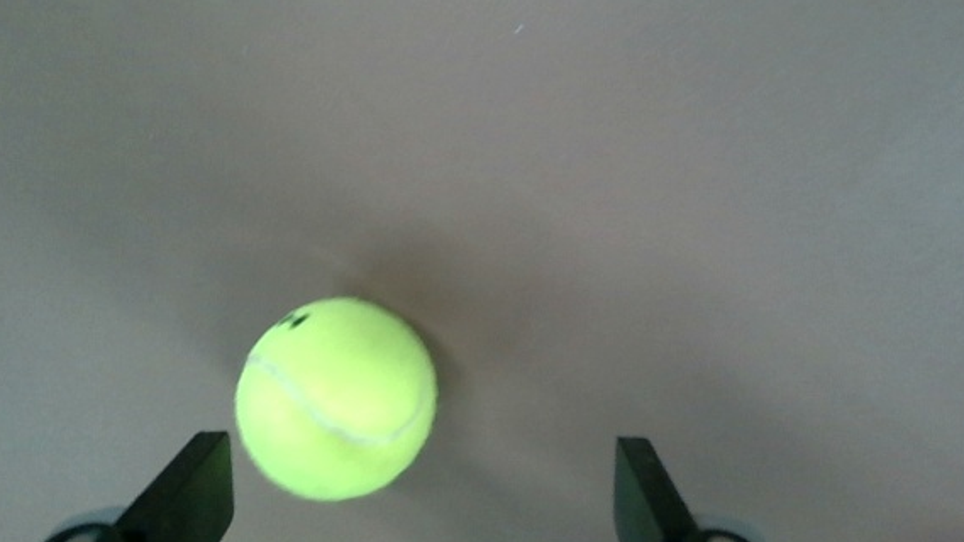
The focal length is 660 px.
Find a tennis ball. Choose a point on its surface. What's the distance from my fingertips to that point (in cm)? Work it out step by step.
Where the fingertips would meet: at (428, 451), depth ~ 16.4 cm
Tennis ball: at (337, 383), depth ~ 19.4 cm
Ahead = object depth - fingertip depth = 19.4 - 16.4 = 3.0 cm
Right of the fingertips ~ -2.9 cm
Down from the fingertips ~ -0.9 cm
Total distance = sqrt(ahead**2 + right**2 + down**2) = sqrt(3.0**2 + (-2.9)**2 + (-0.9)**2) = 4.3 cm
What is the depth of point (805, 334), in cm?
23.2
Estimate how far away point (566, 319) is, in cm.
24.3
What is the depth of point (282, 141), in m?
0.243
